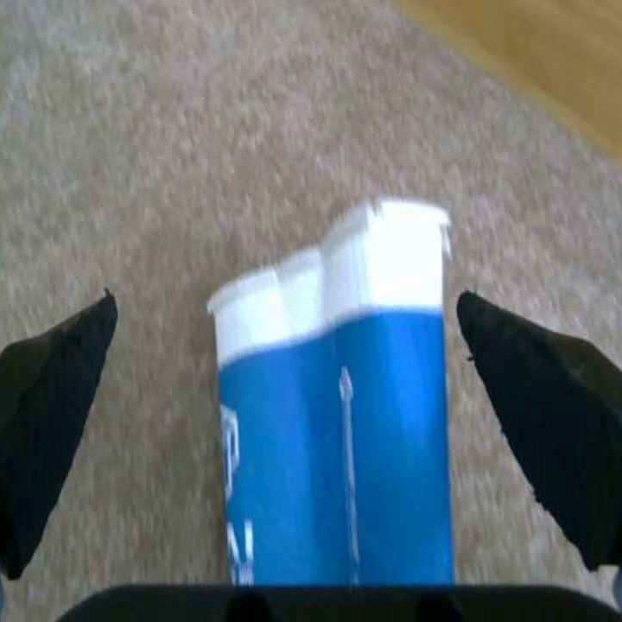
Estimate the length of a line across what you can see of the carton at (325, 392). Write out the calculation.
Real size ≈ 7.1 cm
Endpoints: (219, 394), (447, 391)
Apparent size = √((447 − 219)² + (394 − 391)²) = 228 px
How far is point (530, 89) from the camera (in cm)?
30.4
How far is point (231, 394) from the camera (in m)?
0.14
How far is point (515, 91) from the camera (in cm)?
30.9
